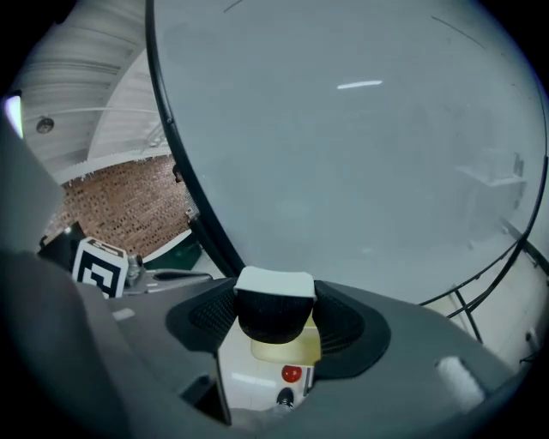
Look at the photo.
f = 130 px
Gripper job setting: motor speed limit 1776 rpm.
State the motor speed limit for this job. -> 1776 rpm
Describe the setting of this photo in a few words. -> indoor room with a brick wall
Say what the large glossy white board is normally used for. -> writing with dry-erase markers
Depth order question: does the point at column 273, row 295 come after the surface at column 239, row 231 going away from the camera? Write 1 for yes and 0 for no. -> 0
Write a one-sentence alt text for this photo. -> A fisheye view from a gripper shows its dark jaws in front of a big glossy board in a room.
